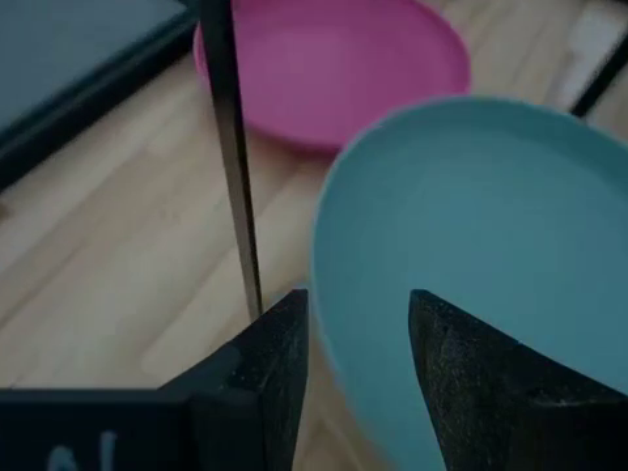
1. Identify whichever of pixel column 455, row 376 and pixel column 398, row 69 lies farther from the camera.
pixel column 398, row 69
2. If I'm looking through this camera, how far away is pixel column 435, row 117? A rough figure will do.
20 cm
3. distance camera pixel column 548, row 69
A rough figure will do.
35 cm
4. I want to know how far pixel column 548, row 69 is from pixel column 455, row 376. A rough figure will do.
36 cm
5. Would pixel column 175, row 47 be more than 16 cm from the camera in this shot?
yes
